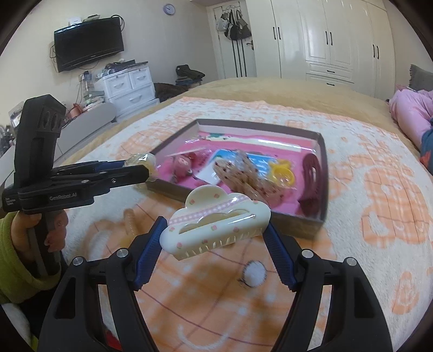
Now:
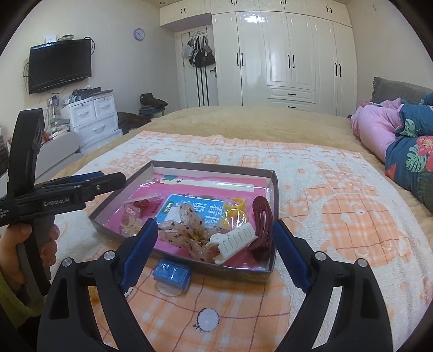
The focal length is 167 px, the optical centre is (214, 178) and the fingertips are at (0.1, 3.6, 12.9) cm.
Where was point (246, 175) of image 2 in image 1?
[293, 136]
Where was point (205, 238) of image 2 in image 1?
[257, 185]
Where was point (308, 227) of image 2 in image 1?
[352, 190]
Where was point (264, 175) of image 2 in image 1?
[311, 136]
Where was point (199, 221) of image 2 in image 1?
[254, 168]
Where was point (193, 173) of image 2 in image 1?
[240, 132]
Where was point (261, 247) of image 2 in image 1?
[311, 199]
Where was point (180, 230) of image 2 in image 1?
[235, 172]
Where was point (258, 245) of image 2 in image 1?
[308, 197]
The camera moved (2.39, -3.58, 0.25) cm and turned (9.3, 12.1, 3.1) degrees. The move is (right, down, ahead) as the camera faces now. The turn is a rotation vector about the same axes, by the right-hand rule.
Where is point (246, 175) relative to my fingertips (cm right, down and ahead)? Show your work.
Match in image 1: (293, 136)
Lens distortion: too large to triangulate
Depth by eye ≈ 34.9 cm
Right of the camera ≈ 6.6 cm
Down from the camera ≈ -0.5 cm
Offset = (right, down, depth) − fingertips = (6.6, -0.5, 34.9) − (0.1, 3.6, 12.9) = (6.5, -4.1, 22.0) cm
Would the fingertips close on that exact spot? no
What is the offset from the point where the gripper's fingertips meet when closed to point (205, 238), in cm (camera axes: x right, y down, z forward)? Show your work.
Match in image 1: (257, 185)
Lens distortion: too large to triangulate
Depth by eye ≈ 21.3 cm
Right of the camera ≈ -1.3 cm
Down from the camera ≈ 8.0 cm
Offset = (right, down, depth) − fingertips = (-1.3, 8.0, 21.3) − (0.1, 3.6, 12.9) = (-1.4, 4.4, 8.4) cm
Would the fingertips close on that exact spot? no
